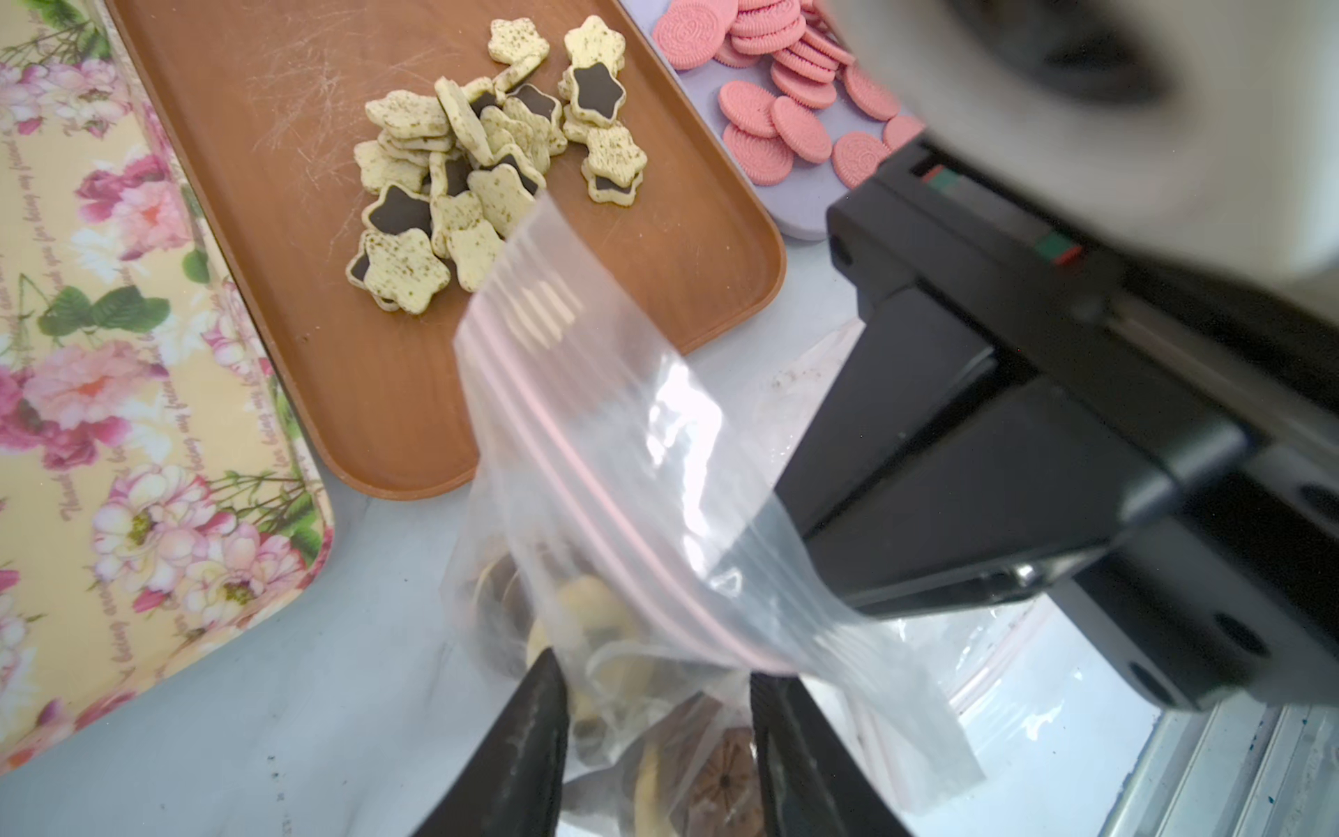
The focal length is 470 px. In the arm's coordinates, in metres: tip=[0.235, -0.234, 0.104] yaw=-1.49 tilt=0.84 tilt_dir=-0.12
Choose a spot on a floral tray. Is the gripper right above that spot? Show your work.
Floral tray: at (169, 524)
Where the gripper would land: (612, 636)
Offset right in the image ≈ -0.153 m
Offset up in the image ≈ 0.035 m
Image right, in the arm's axes = (cos(yaw), sin(yaw)) = (cos(-1.49), sin(-1.49)) = (0.081, -0.997)
Image up, in the arm's axes = (-sin(yaw), cos(yaw)) = (0.997, 0.081)
Move = offset right * image right + offset up * image up = -0.153 * (0.081, -0.997) + 0.035 * (0.997, 0.081) = (0.023, 0.155) m
Goal = tip + move = (0.235, -0.234) + (0.023, 0.155) = (0.258, -0.079) m
Distance to move = sqrt(0.023^2 + 0.155^2) = 0.157 m
Lined up (within 0.02 m)? 0.157 >= 0.02, so no
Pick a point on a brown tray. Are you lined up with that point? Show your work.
Brown tray: at (262, 77)
Where the gripper would land: (612, 636)
Offset right in the image ≈ -0.169 m
Offset up in the image ≈ 0.225 m
Image right, in the arm's axes = (cos(yaw), sin(yaw)) = (cos(-1.49), sin(-1.49)) = (0.081, -0.997)
Image up, in the arm's axes = (-sin(yaw), cos(yaw)) = (0.997, 0.081)
Move = offset right * image right + offset up * image up = -0.169 * (0.081, -0.997) + 0.225 * (0.997, 0.081) = (0.211, 0.187) m
Goal = tip + move = (0.235, -0.234) + (0.211, 0.187) = (0.446, -0.047) m
Distance to move = sqrt(0.211^2 + 0.187^2) = 0.282 m
Lined up (within 0.02 m)? 0.282 >= 0.02, so no
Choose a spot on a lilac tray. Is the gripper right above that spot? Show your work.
Lilac tray: at (797, 201)
Where the gripper would land: (612, 636)
Offset right in the image ≈ 0.097 m
Offset up in the image ≈ 0.206 m
Image right, in the arm's axes = (cos(yaw), sin(yaw)) = (cos(-1.49), sin(-1.49)) = (0.081, -0.997)
Image up, in the arm's axes = (-sin(yaw), cos(yaw)) = (0.997, 0.081)
Move = offset right * image right + offset up * image up = 0.097 * (0.081, -0.997) + 0.206 * (0.997, 0.081) = (0.213, -0.080) m
Goal = tip + move = (0.235, -0.234) + (0.213, -0.080) = (0.448, -0.314) m
Distance to move = sqrt(0.213^2 + (-0.080)^2) = 0.228 m
Lined up (within 0.02 m)? 0.228 >= 0.02, so no
